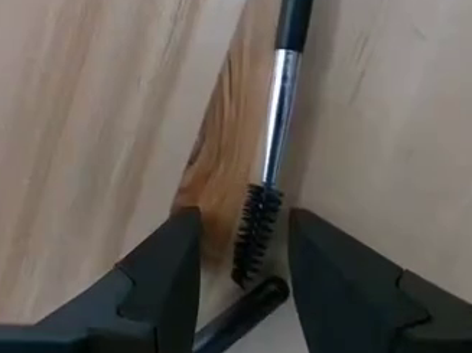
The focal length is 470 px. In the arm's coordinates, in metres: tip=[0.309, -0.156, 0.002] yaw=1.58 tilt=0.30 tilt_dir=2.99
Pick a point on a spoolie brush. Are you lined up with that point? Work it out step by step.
Spoolie brush: pixel (277, 105)
Going straight down, the gripper lands at: (252, 234)
Offset right in the picture ≈ 0.005 m
Offset up in the picture ≈ 0.030 m
Picture right, in the arm's axes = (cos(yaw), sin(yaw)) = (cos(1.58), sin(1.58)) = (-0.009, 1.000)
Picture up, in the arm's axes = (-sin(yaw), cos(yaw)) = (-1.000, -0.009)
Move = offset right × picture right + offset up × picture up = 0.005 × (-0.009, 1.000) + 0.030 × (-1.000, -0.009) = (-0.030, 0.005) m
Goal = tip + move = (0.309, -0.156) + (-0.030, 0.005) = (0.279, -0.151) m
Distance to move = √((-0.030)² + 0.005²) = 0.030 m
Lined up (within 0.02 m)? 0.030 ≥ 0.02, so no
